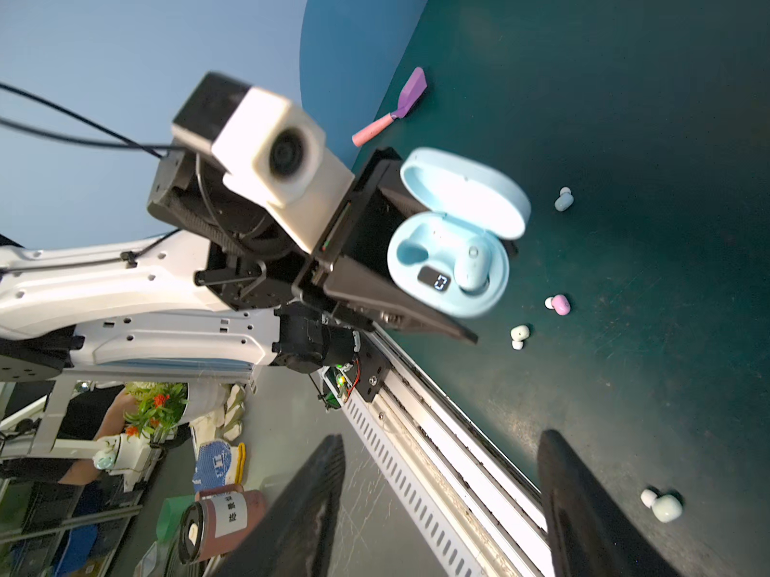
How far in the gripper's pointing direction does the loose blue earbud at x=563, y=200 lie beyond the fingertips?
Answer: 31.0 cm.
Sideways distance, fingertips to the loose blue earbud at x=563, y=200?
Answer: 16.1 cm right.
